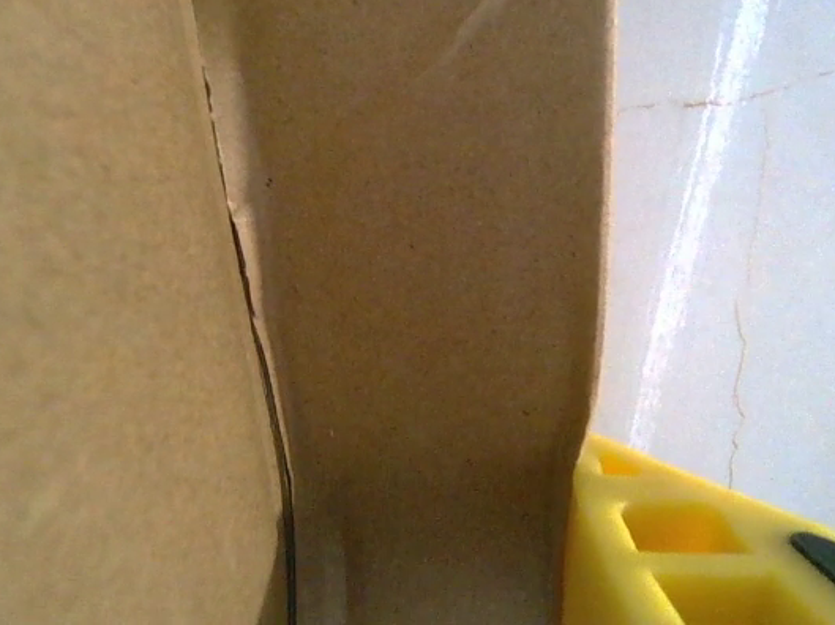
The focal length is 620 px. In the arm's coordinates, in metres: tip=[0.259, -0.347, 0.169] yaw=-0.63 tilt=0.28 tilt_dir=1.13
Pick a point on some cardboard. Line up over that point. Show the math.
Cardboard: at (305, 415)
Where the gripper would land: (413, 476)
Offset right in the picture ~ -0.014 m
Offset up in the picture ~ 0.014 m
Picture right, in the arm's axes = (cos(yaw), sin(yaw)) = (cos(-0.63), sin(-0.63)) = (0.808, -0.589)
Picture up, in the arm's axes = (-sin(yaw), cos(yaw)) = (0.589, 0.808)
Move = offset right * picture right + offset up * picture up = -0.014 * (0.808, -0.589) + 0.014 * (0.589, 0.808) = (-0.003, 0.020) m
New position = tip + move = (0.259, -0.347) + (-0.003, 0.020) = (0.256, -0.327) m
Distance to move = sqrt((-0.003)**2 + 0.020**2) = 0.02022 m
Lined up already (within 0.02 m)? 0.02022 >= 0.02, so no
